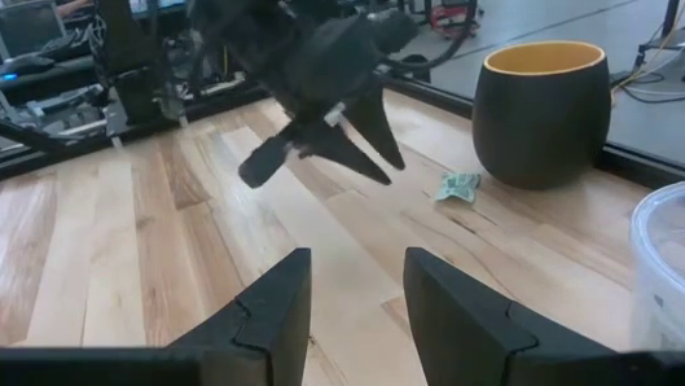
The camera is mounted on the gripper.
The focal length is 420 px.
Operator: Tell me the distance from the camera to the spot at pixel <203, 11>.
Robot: approximately 29.3 centimeters
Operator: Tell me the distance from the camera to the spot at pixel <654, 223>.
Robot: approximately 19.7 centimeters
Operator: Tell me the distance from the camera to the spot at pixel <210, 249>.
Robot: approximately 37.4 centimeters
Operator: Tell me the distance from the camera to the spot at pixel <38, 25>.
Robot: approximately 252.1 centimeters
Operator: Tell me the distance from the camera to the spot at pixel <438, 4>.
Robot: approximately 372.7 centimeters
